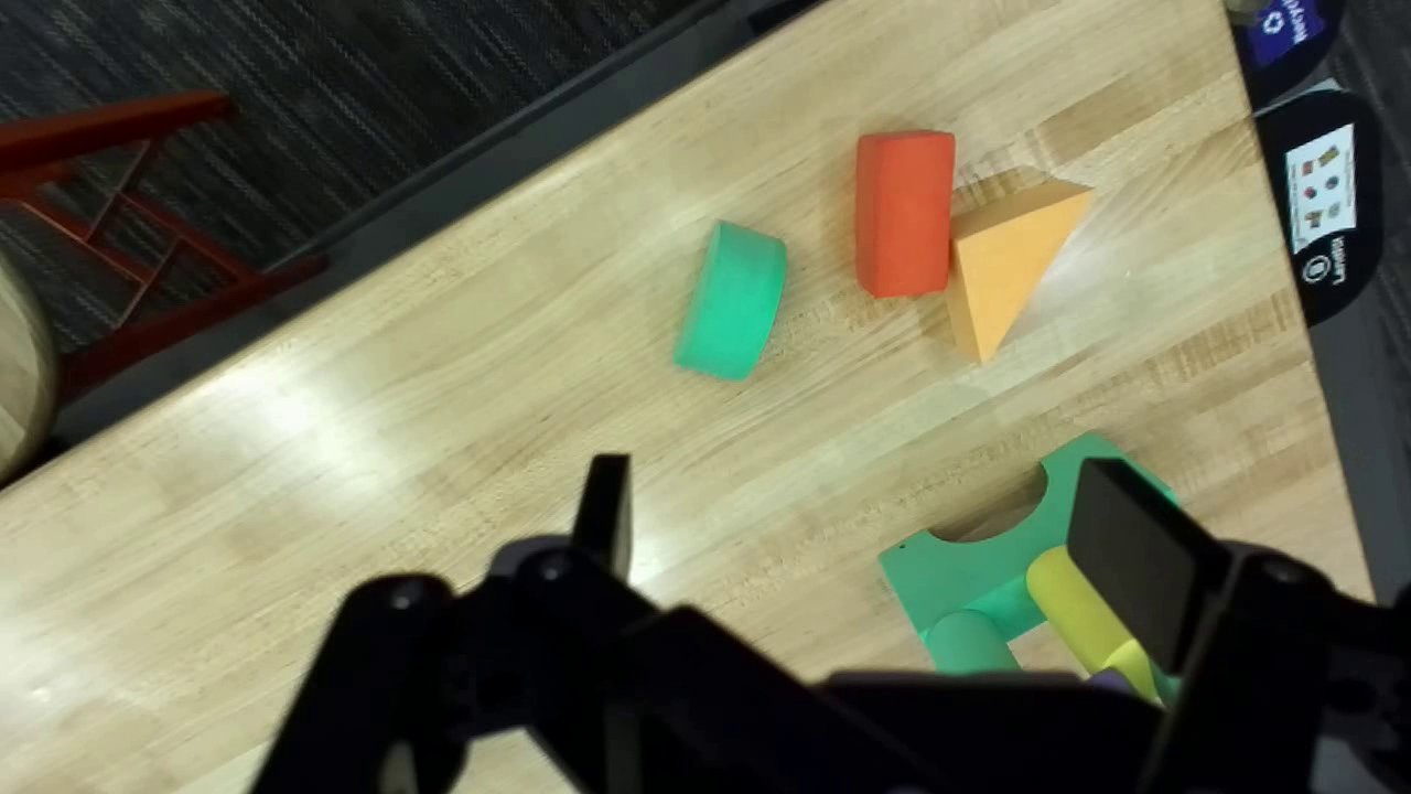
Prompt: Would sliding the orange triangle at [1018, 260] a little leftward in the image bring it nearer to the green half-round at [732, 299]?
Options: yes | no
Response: yes

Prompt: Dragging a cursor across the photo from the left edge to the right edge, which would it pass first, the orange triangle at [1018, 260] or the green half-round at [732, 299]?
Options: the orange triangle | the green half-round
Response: the green half-round

